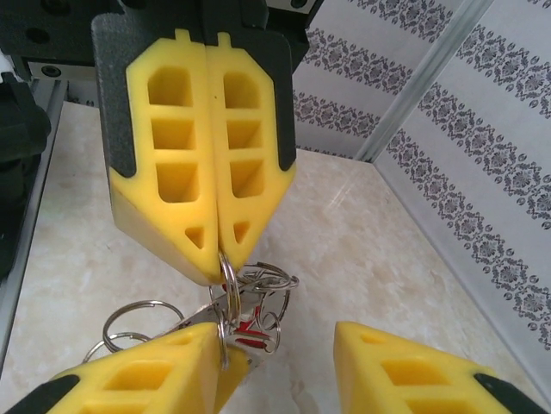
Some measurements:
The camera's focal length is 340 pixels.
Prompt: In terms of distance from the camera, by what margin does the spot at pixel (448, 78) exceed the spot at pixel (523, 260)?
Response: About 16.5 cm

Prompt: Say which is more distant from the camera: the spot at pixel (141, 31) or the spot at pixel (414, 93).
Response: The spot at pixel (414, 93)

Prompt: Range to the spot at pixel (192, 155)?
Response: About 8.6 cm

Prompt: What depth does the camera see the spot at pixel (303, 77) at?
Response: About 73.8 cm

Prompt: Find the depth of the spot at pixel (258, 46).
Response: About 9.5 cm

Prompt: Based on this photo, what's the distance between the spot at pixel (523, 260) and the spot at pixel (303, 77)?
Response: About 55.9 cm

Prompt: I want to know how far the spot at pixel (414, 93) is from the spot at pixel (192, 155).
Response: About 87.3 cm

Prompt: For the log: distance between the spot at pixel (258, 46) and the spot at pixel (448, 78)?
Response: About 83.0 cm

